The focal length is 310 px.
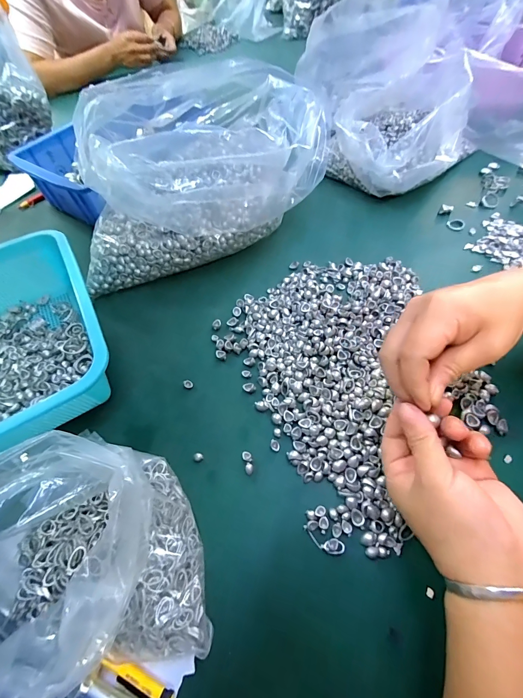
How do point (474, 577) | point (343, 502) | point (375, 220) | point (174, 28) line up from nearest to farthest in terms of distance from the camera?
point (474, 577) → point (343, 502) → point (375, 220) → point (174, 28)

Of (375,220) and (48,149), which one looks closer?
(375,220)

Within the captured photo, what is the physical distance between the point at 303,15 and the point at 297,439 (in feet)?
3.980

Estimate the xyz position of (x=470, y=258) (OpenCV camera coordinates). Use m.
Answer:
(0.269, -0.116, 0.405)

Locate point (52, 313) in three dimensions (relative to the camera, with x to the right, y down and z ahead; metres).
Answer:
(-0.272, -0.047, 0.410)

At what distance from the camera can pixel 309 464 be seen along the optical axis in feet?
0.920

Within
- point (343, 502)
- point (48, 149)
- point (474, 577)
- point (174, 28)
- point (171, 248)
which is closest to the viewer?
point (474, 577)

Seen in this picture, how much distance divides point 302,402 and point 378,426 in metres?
0.075

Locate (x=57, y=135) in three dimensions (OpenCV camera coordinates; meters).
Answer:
(-0.352, -0.368, 0.544)

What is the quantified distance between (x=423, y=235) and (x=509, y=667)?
1.429 ft

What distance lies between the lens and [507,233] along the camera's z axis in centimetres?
41.2

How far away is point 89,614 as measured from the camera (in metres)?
0.183

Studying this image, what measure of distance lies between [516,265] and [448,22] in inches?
19.88

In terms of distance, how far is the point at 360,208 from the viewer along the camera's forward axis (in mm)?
484

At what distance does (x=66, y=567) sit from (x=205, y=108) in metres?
0.523

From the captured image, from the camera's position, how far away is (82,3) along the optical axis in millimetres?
866

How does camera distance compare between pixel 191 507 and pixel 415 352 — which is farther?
pixel 191 507

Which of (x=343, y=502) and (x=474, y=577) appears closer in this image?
(x=474, y=577)

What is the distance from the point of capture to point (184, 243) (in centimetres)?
40.0

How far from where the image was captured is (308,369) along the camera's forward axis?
0.334m

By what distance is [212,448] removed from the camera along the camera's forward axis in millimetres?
303

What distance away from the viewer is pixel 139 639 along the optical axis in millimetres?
219

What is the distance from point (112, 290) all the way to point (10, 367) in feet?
0.487
